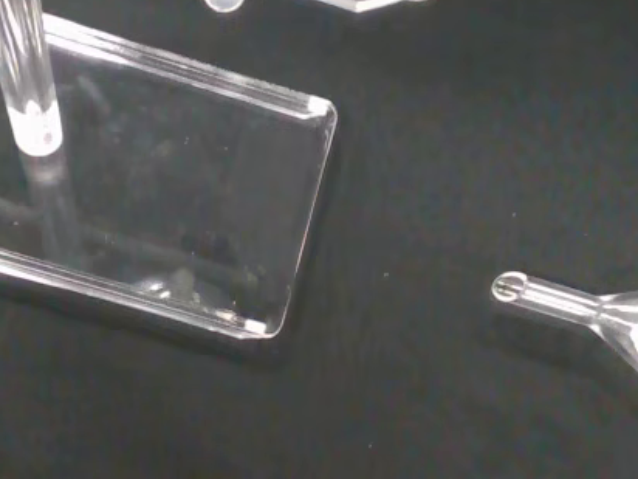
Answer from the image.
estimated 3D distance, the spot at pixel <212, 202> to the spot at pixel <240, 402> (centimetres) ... 7.2
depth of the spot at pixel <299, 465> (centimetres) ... 30.8
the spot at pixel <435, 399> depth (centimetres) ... 32.5
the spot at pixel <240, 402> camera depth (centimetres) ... 31.2
